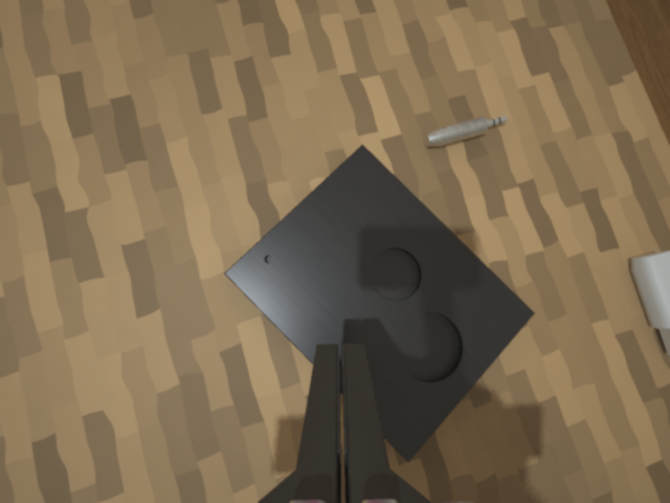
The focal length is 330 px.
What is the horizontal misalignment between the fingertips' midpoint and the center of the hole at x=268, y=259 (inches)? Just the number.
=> 2.0
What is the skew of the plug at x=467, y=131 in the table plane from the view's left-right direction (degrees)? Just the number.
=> 18
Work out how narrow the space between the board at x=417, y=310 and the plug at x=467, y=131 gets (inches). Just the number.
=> 1.1
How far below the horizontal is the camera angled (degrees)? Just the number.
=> 81
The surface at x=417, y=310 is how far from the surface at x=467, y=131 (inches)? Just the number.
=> 3.8
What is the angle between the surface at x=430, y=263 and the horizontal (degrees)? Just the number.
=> 0
